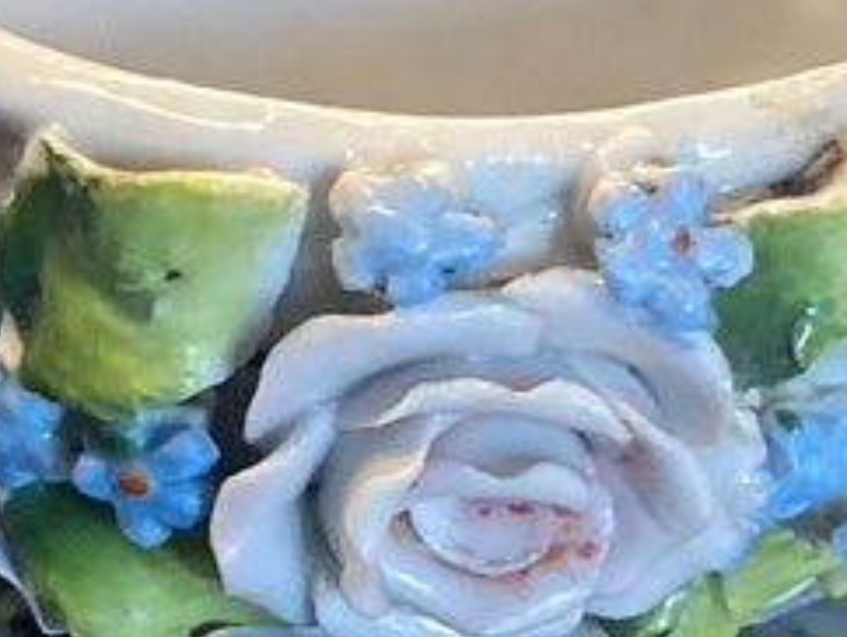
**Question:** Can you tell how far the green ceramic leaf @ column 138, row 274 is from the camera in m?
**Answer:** 0.283 m.

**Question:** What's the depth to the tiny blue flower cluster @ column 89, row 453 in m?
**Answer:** 0.291 m.

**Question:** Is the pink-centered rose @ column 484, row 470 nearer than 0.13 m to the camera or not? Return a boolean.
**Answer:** False

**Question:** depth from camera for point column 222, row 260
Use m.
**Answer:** 0.283 m.

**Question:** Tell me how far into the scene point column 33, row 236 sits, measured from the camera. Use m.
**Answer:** 0.288 m.

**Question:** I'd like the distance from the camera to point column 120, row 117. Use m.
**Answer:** 0.285 m.

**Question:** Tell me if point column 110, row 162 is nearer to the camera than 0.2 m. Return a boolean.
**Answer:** False

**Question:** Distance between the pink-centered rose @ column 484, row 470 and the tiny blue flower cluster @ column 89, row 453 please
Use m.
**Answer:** 0.022 m.

